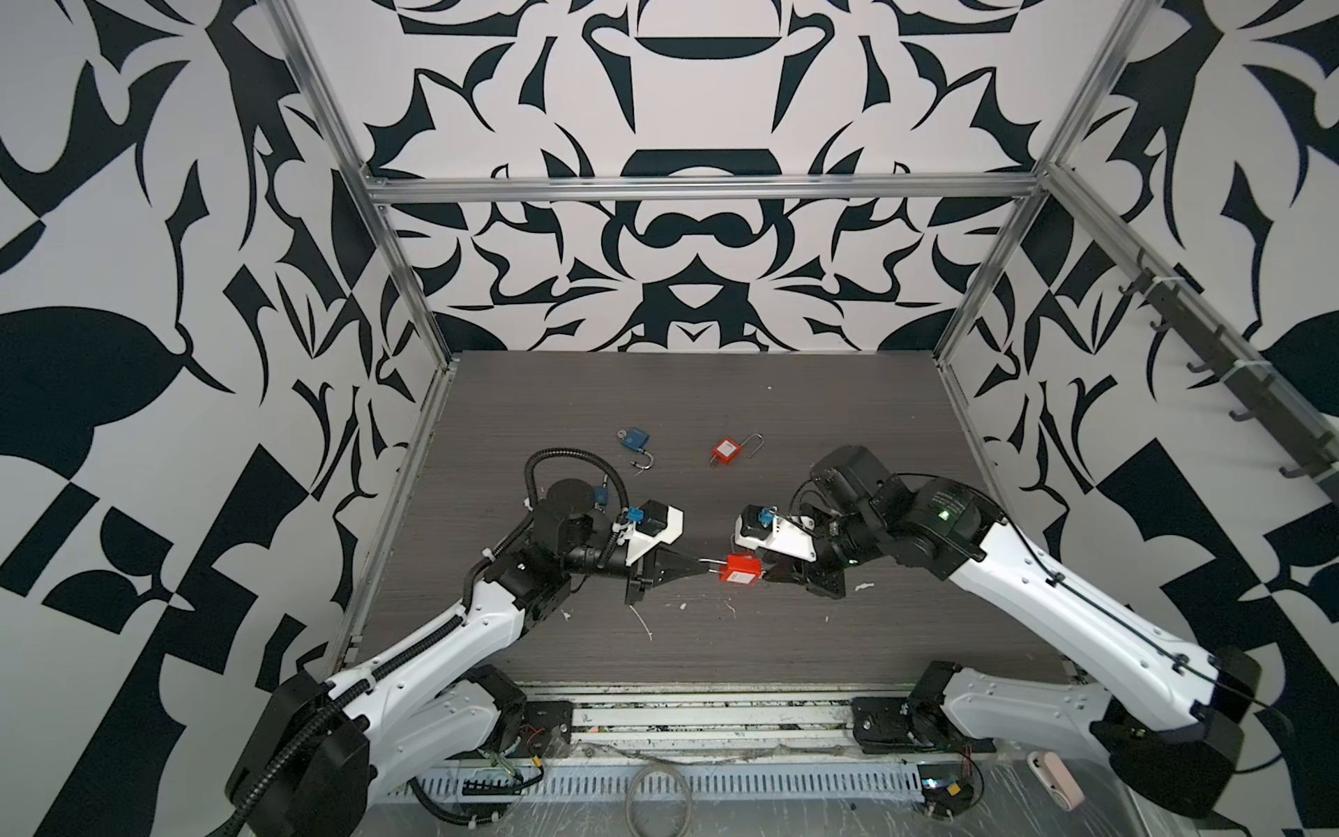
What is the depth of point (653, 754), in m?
0.742
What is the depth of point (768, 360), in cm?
128.3
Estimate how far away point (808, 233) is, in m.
1.066
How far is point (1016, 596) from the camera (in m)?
0.451
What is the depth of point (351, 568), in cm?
94.2
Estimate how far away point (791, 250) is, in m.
1.090
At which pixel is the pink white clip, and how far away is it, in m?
(1048, 768), 0.695 m
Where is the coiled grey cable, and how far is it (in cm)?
(685, 783), 71.2 cm
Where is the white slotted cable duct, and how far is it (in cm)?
(483, 780), 74.0 cm
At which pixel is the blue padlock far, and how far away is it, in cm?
(635, 439), 107.8 cm
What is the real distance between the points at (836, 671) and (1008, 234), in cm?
86.9
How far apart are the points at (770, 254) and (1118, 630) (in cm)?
85.8
